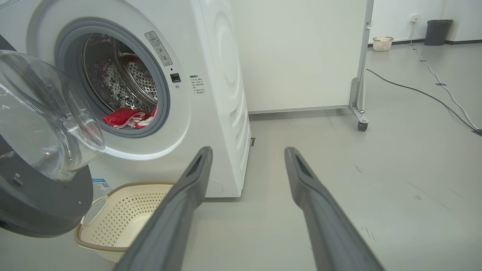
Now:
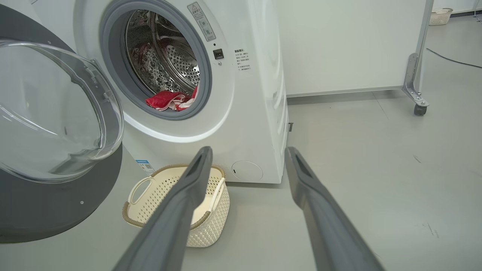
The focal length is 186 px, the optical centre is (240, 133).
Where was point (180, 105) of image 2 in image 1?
[139, 123]
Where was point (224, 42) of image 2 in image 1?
[180, 68]
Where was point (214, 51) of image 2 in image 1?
[172, 75]
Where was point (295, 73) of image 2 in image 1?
[256, 92]
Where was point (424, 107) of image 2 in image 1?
[365, 124]
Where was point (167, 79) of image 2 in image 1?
[128, 95]
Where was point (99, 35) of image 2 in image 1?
[55, 53]
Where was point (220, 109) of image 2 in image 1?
[179, 127]
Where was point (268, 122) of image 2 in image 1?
[224, 140]
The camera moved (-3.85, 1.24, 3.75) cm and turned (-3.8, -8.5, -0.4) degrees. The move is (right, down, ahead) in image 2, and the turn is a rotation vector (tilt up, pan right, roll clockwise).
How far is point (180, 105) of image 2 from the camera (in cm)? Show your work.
Match in image 1: (139, 123)
Lens distortion: small
With the camera's turn undone = (139, 123) rotated by (3.8, 8.5, 0.4) degrees = (172, 111)
Disparity in x = 172 - 180 = -8 px, too small to triangulate
Depth ≈ 55.7 cm
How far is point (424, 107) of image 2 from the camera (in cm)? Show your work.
Match in image 1: (365, 124)
Lens distortion: too large to triangulate
Depth ≈ 73.3 cm
